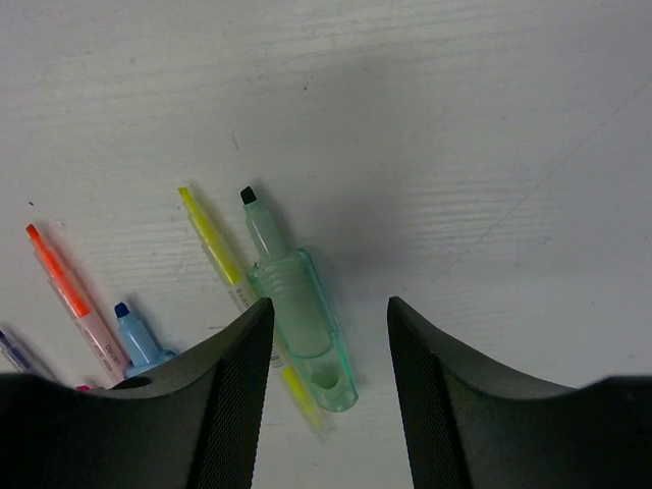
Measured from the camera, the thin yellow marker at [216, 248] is seventeen centimetres away.
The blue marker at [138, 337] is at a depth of nineteen centimetres.
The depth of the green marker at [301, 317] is seventeen centimetres.
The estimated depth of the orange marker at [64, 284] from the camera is eighteen centimetres.
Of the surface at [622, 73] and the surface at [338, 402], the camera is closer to the surface at [622, 73].
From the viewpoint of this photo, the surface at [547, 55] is fourteen centimetres away.
